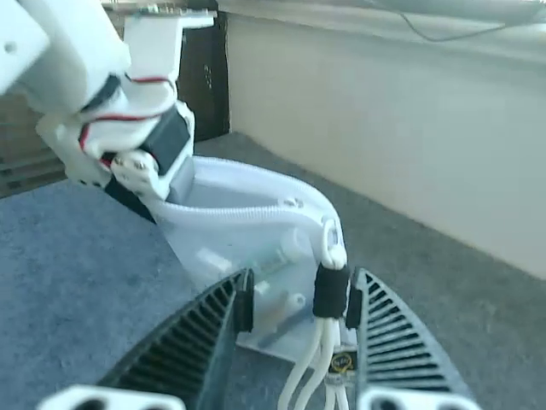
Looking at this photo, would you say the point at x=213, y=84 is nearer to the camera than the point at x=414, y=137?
No.
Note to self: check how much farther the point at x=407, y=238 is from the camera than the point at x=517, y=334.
5.6 inches.
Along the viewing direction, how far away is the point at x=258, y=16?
25.8 inches.
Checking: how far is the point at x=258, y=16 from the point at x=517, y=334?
23.3 inches.
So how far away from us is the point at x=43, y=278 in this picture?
16.7 inches.
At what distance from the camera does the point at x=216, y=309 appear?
4.2 inches.
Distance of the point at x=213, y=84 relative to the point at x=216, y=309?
29.0 inches.
